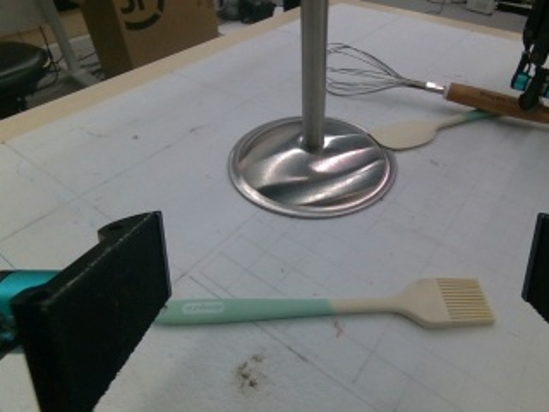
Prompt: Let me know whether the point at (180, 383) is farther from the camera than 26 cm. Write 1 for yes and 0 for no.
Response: 0

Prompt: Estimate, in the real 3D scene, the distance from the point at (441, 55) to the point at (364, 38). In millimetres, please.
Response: Approximately 119 mm.

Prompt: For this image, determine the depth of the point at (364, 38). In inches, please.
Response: The depth is 21.7 in.

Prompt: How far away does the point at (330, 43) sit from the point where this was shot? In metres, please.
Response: Maybe 0.539 m.

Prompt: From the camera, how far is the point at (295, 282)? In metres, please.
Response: The camera is 0.237 m from the point at (295, 282).

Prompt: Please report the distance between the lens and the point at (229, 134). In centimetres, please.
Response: Around 36.9 cm.

